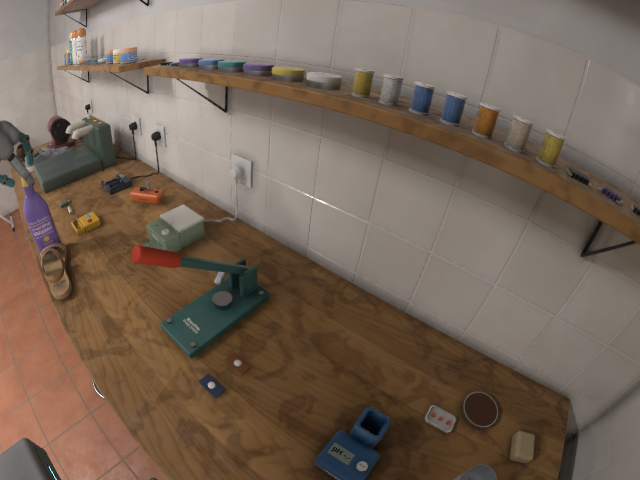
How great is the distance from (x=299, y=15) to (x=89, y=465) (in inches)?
70.37

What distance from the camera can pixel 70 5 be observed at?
89.9cm

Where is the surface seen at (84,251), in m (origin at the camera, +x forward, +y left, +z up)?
(0.748, 0.688, -0.034)

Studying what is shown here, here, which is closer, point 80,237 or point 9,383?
point 80,237

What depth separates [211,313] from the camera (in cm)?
64.0

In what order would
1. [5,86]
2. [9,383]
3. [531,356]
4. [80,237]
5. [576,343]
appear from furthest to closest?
[5,86], [9,383], [80,237], [531,356], [576,343]

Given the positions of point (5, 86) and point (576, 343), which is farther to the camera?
point (5, 86)

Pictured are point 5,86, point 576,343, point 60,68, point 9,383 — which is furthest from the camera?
point 5,86

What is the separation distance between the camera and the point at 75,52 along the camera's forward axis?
3.511ft

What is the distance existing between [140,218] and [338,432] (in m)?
0.853

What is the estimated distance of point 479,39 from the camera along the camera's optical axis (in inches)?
15.55

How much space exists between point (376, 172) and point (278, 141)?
26.7 centimetres

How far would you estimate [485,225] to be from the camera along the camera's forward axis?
53.4 cm

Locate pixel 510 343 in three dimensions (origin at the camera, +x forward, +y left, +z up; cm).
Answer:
(59.3, -42.5, -23.1)

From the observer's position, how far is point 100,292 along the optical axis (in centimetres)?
64.6

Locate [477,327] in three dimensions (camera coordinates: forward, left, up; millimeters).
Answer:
(632, -353, -196)

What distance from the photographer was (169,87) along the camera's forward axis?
0.920 meters

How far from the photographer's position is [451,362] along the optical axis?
62.3cm

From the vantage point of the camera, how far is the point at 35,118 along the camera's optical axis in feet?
6.763

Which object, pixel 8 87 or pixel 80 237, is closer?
pixel 80 237

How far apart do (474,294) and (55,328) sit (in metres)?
2.109

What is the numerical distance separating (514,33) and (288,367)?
2.347ft

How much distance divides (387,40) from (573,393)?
0.876 metres
